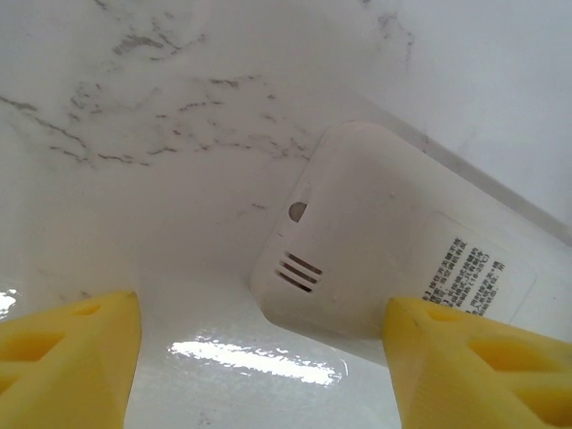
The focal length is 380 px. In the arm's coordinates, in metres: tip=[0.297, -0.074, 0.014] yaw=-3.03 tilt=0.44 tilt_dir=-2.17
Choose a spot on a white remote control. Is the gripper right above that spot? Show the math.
White remote control: pixel (368, 235)
Spot straight below the gripper: (263, 312)
Offset right in the image ≈ 0.022 m
Offset up in the image ≈ 0.022 m
Image right, in the arm's axes = (cos(yaw), sin(yaw)) = (cos(-3.03), sin(-3.03)) = (-0.994, -0.111)
Image up, in the arm's axes = (-sin(yaw), cos(yaw)) = (0.111, -0.994)
Move = offset right * image right + offset up * image up = 0.022 * (-0.994, -0.111) + 0.022 * (0.111, -0.994) = (-0.019, -0.024) m
Target = tip + move = (0.297, -0.074) + (-0.019, -0.024) = (0.278, -0.098) m
Length of the move = sqrt((-0.019)^2 + (-0.024)^2) = 0.031 m
Lined up (within 0.02 m)? 0.031 >= 0.02, so no
